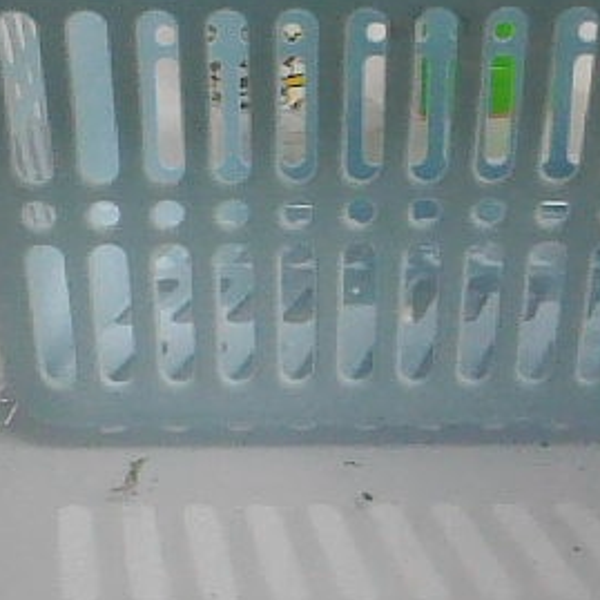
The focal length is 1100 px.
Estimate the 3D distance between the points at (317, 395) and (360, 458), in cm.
2.8
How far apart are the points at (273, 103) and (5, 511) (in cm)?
15.4
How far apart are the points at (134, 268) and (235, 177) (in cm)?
4.4
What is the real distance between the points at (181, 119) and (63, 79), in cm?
3.5
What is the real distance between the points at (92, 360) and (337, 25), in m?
0.136
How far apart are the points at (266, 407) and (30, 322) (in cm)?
8.1
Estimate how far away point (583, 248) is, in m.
0.330
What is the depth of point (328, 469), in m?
0.360
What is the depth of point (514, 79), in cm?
30.4
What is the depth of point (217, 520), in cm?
33.8
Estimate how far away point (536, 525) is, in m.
0.335
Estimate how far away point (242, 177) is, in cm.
32.0
